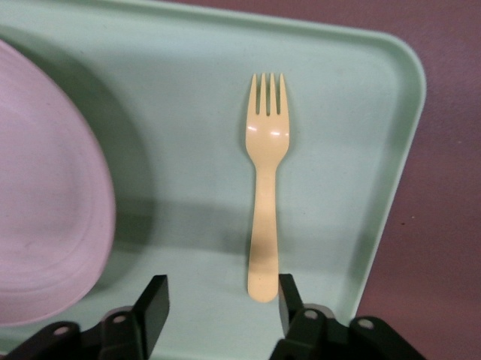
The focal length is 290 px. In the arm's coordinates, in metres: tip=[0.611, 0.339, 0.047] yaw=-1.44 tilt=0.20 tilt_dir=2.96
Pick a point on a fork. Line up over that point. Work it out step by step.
Fork: at (267, 124)
Spot straight below the gripper: (230, 247)
Offset right in the image ~ 0.024 m
Offset up in the image ~ 0.087 m
Image right, in the arm's axes = (cos(yaw), sin(yaw)) = (cos(-1.44), sin(-1.44)) = (0.130, -0.991)
Image up, in the arm's axes = (-sin(yaw), cos(yaw)) = (0.991, 0.130)
Move = offset right * image right + offset up * image up = 0.024 * (0.130, -0.991) + 0.087 * (0.991, 0.130) = (0.089, -0.012) m
New position = tip + move = (0.611, 0.339) + (0.089, -0.012) = (0.700, 0.327) m
Distance to move = sqrt(0.089**2 + (-0.012)**2) = 0.090 m
Lined up before the move (within 0.02 m)? 0.090 >= 0.02, so no
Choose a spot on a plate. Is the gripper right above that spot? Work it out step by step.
Plate: at (57, 209)
Spot straight below the gripper: (230, 247)
Offset right in the image ~ -0.117 m
Offset up in the image ~ 0.030 m
Image right, in the arm's axes = (cos(yaw), sin(yaw)) = (cos(-1.44), sin(-1.44)) = (0.130, -0.991)
Image up, in the arm's axes = (-sin(yaw), cos(yaw)) = (0.991, 0.130)
Move = offset right * image right + offset up * image up = -0.117 * (0.130, -0.991) + 0.030 * (0.991, 0.130) = (0.015, 0.120) m
New position = tip + move = (0.611, 0.339) + (0.015, 0.120) = (0.626, 0.459) m
Distance to move = sqrt(0.015**2 + 0.120**2) = 0.121 m
Lined up (within 0.02 m)? 0.121 >= 0.02, so no
